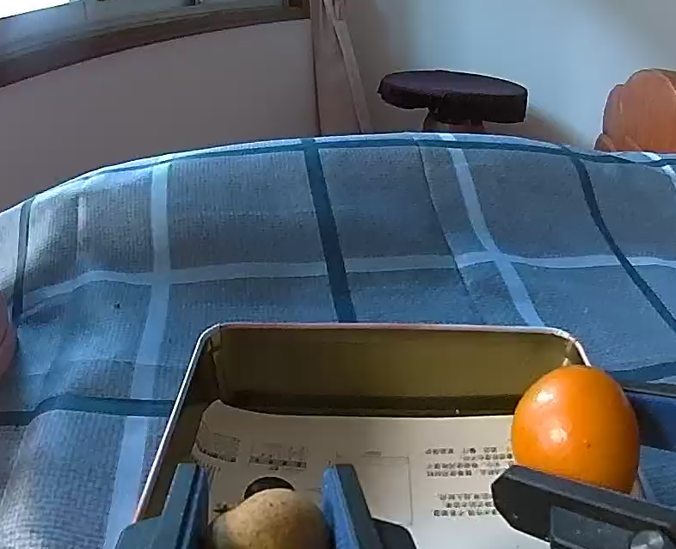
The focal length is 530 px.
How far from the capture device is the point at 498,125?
7.623 ft

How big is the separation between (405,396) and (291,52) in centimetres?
217.3

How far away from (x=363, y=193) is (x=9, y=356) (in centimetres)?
24.0

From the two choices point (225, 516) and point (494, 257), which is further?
point (494, 257)

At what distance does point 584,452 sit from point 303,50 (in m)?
2.356

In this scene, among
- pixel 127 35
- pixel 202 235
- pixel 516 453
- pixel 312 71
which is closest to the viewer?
pixel 516 453

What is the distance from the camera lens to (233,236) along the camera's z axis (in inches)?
12.60

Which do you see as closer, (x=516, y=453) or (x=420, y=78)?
(x=516, y=453)

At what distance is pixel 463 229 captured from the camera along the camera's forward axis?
0.343 meters

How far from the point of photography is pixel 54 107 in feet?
3.486

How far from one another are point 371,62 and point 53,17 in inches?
69.15

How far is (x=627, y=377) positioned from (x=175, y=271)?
0.860ft

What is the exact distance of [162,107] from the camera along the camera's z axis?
56.61 inches

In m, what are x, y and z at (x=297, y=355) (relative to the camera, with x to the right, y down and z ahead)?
(-0.016, 0.032, 0.209)

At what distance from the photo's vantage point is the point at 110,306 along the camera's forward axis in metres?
0.283

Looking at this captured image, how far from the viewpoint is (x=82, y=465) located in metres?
0.186

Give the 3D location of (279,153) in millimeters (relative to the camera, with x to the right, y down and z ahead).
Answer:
(-39, -85, 362)

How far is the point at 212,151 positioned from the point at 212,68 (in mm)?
1443

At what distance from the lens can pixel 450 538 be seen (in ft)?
0.552

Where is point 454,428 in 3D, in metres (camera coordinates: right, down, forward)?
(0.050, 0.063, 0.213)

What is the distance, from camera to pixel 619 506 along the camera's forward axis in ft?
0.297

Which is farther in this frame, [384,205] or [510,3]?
[510,3]

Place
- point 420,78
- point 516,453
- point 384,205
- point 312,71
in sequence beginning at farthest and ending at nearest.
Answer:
point 312,71 → point 420,78 → point 384,205 → point 516,453
